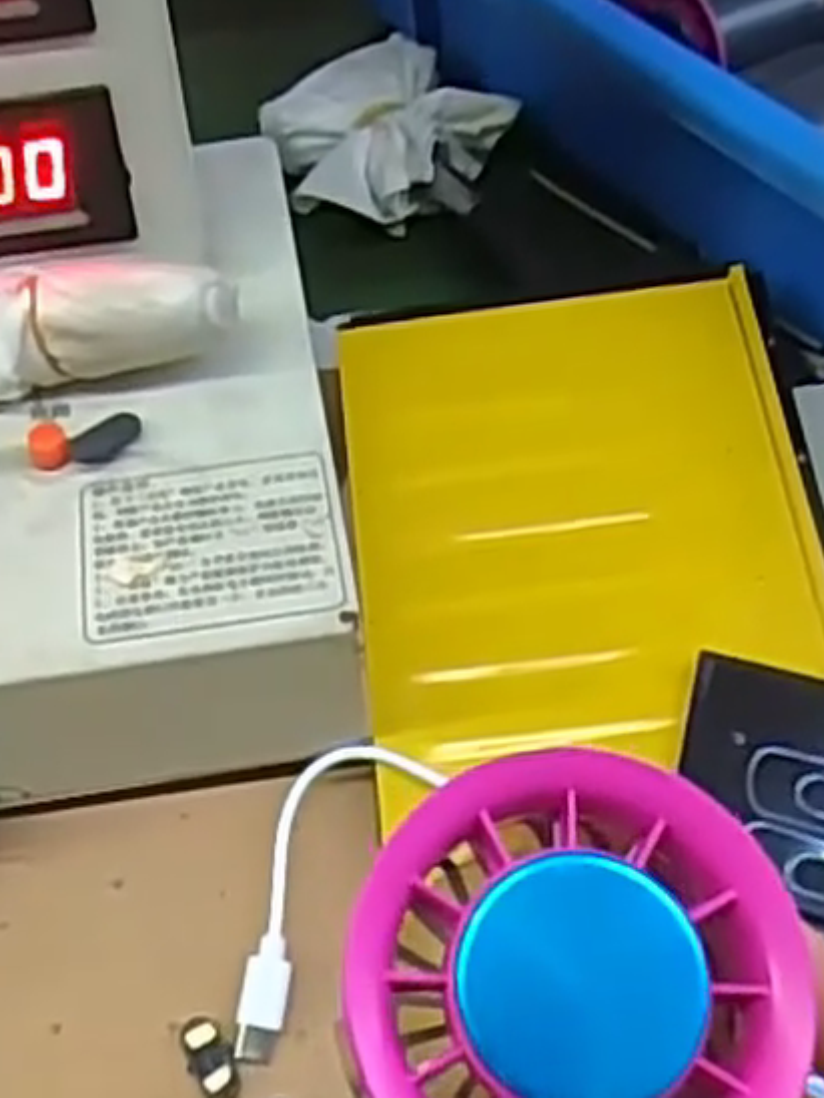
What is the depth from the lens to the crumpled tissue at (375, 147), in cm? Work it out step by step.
Edges: (259, 110), (520, 110)
True span across the view ~ 9.1 cm
Apparent span = 520 - 259 = 261 px
Focal length ~ 1440 px
Depth = focal length * true span / apparent span = 1440 * 9.1 / 261 = 50.2 cm
